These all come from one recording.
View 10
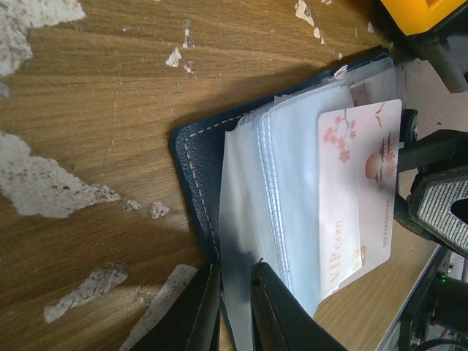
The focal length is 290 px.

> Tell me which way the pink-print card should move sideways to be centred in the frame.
left
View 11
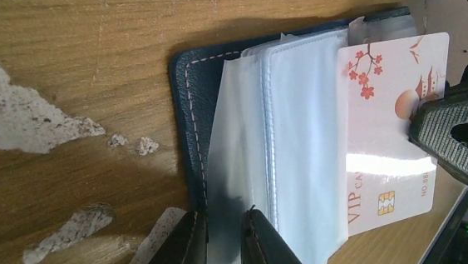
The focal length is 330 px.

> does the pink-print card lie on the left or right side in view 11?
right
